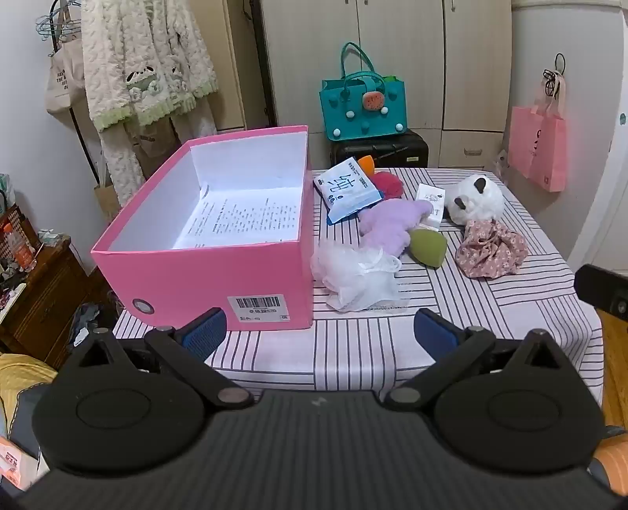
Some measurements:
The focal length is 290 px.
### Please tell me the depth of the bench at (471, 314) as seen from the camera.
approximately 26.5 cm

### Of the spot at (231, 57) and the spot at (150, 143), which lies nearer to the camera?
the spot at (231, 57)

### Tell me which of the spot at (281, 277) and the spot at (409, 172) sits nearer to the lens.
the spot at (281, 277)

